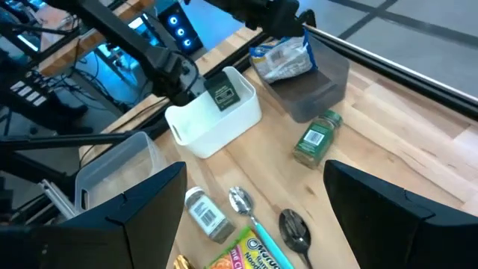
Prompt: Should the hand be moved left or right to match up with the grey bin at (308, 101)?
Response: Right

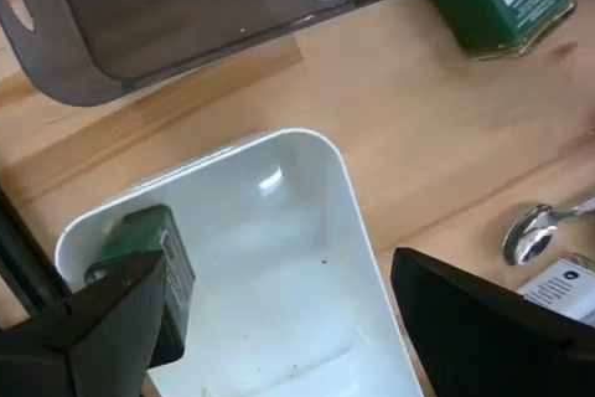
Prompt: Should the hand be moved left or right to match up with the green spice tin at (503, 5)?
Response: Right

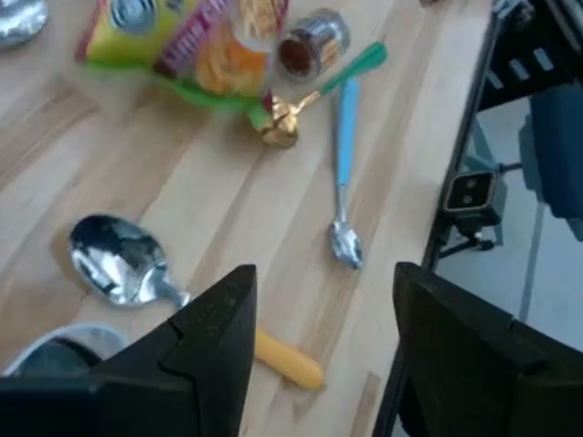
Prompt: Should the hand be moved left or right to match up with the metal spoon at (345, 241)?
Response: Right

